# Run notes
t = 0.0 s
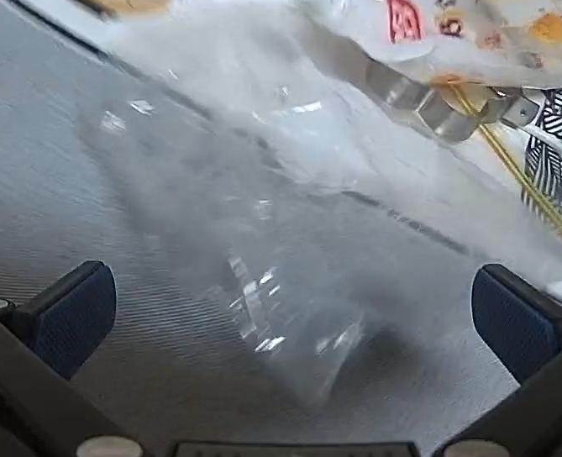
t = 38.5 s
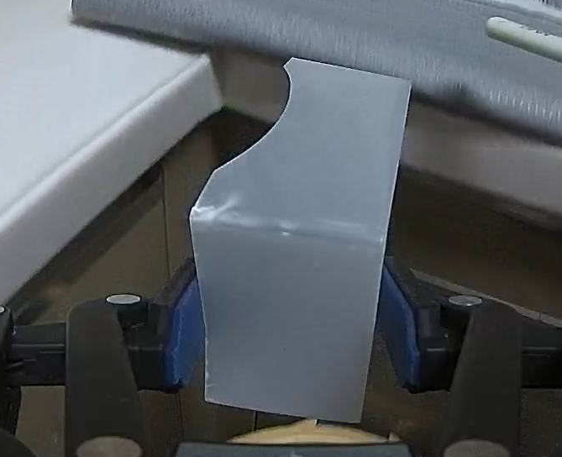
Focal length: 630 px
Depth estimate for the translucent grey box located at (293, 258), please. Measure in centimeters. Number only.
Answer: 12.4
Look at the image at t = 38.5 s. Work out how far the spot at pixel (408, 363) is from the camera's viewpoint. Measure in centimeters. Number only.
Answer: 10.5
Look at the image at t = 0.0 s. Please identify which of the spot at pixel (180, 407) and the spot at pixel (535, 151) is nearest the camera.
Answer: spot at pixel (180, 407)
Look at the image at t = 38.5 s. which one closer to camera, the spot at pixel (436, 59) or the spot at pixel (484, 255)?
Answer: spot at pixel (436, 59)
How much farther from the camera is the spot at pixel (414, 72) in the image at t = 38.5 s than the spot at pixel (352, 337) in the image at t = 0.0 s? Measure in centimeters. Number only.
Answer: 10.0
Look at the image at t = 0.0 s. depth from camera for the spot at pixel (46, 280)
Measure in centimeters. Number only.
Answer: 18.0
